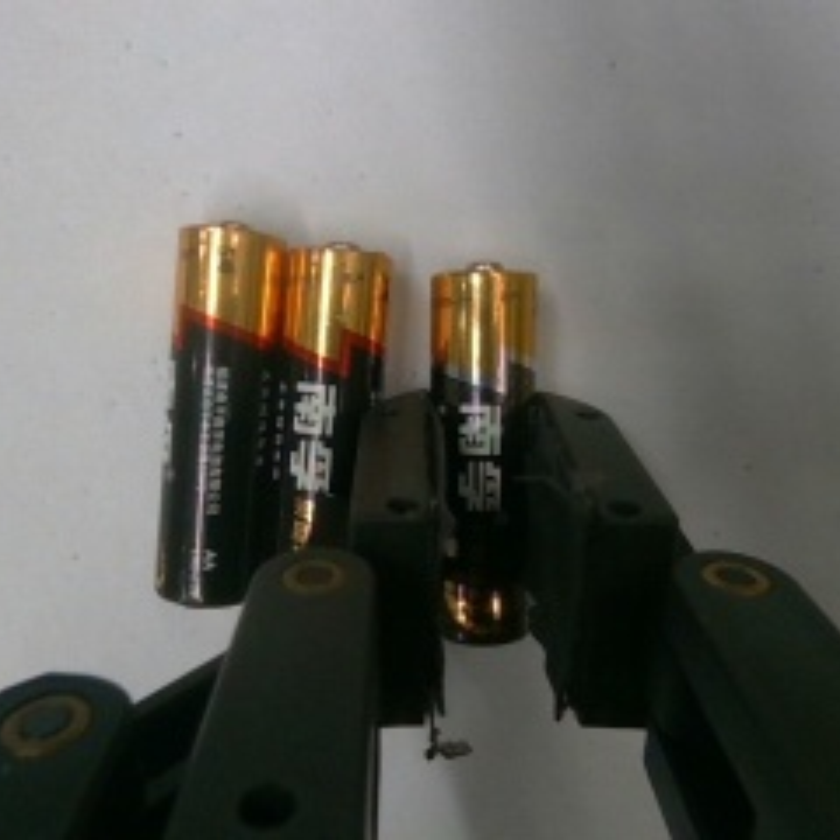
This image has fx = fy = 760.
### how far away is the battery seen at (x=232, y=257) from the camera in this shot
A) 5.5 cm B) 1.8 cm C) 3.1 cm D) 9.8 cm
D

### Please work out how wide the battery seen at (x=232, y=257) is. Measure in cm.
1.3 cm

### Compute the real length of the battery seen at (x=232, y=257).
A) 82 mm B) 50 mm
B

